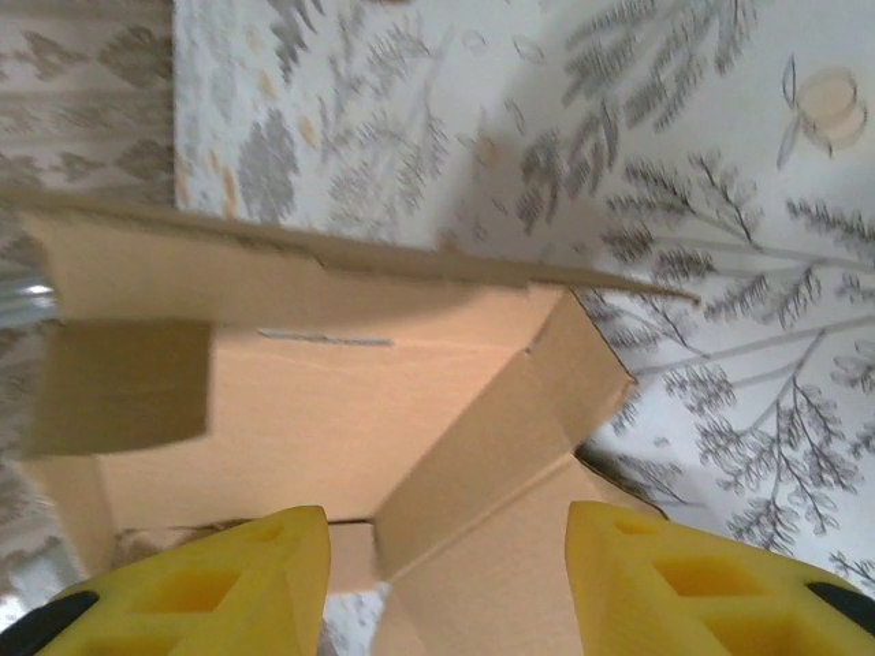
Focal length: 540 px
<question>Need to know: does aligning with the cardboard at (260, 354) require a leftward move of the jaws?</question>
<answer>Yes.</answer>
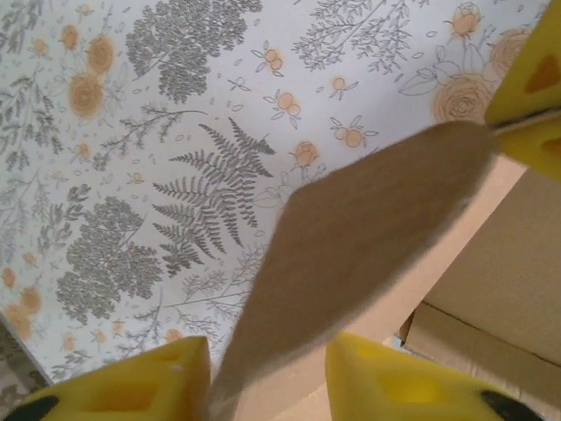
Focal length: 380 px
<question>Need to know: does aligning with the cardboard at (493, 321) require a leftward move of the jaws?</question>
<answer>No.</answer>
